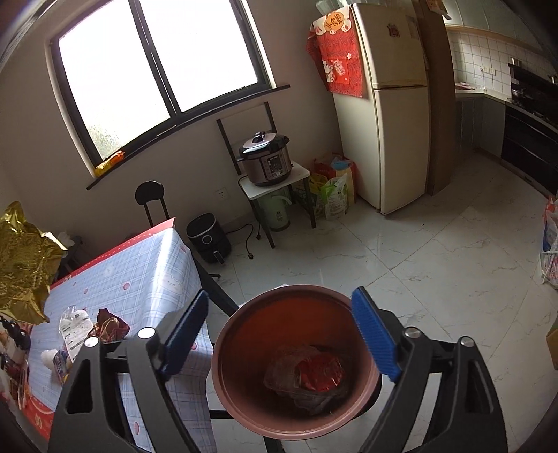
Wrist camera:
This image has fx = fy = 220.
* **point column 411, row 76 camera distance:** 80.5 cm
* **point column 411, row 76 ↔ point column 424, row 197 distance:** 95.7 cm
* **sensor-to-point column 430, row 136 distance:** 110.8 cm
